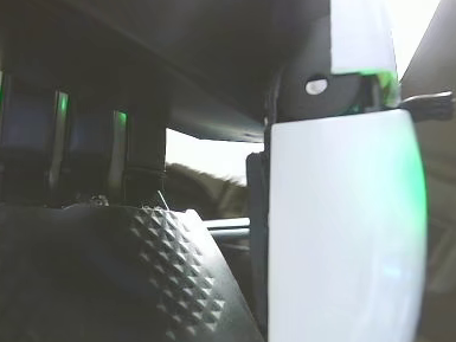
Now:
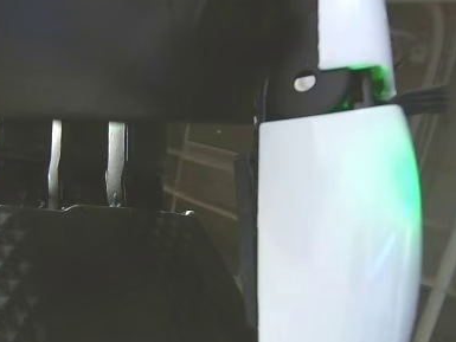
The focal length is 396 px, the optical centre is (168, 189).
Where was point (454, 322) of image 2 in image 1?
out of view
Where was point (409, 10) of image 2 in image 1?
out of view
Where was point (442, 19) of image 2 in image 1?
out of view
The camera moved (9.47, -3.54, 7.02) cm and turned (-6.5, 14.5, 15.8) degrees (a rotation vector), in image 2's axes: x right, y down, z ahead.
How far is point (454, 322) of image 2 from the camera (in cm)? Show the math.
Same point in image 1: out of view, so can't triangulate
Estimated depth ≈ 193.6 cm
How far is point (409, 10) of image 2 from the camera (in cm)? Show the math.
Same point in image 1: out of view, so can't triangulate
Estimated depth ≈ 198.7 cm
